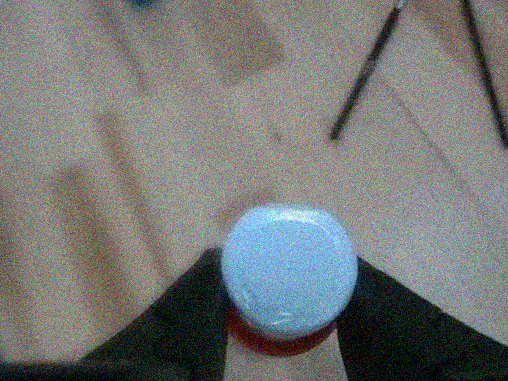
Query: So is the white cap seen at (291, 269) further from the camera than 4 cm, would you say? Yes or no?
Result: Yes
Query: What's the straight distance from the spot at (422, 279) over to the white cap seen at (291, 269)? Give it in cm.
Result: 17.4
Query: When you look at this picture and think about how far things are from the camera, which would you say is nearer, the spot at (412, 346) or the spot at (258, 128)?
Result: spot at (412, 346)
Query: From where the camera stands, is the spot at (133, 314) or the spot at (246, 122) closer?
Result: spot at (133, 314)
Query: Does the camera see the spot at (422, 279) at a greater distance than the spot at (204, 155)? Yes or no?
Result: No
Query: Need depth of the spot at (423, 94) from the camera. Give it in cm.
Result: 28.6
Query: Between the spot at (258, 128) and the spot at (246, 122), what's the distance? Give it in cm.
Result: 0.9
